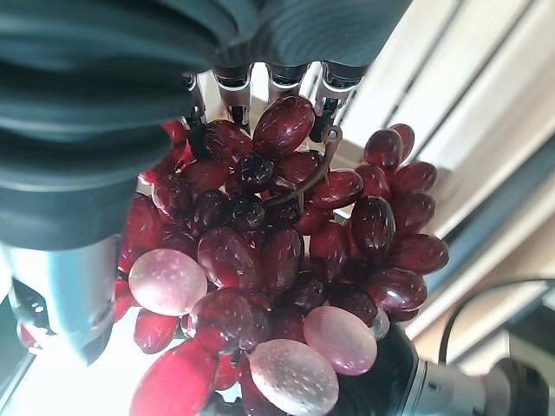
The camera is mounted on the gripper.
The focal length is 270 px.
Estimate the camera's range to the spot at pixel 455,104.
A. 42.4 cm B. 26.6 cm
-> A
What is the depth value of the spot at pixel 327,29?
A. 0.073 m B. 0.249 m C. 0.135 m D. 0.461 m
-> A
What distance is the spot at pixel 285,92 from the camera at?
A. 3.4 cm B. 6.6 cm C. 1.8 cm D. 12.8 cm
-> D
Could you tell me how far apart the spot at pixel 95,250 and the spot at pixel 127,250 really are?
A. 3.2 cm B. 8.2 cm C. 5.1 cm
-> C
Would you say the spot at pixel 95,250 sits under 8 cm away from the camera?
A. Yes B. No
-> A
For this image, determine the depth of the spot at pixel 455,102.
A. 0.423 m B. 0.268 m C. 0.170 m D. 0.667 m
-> A
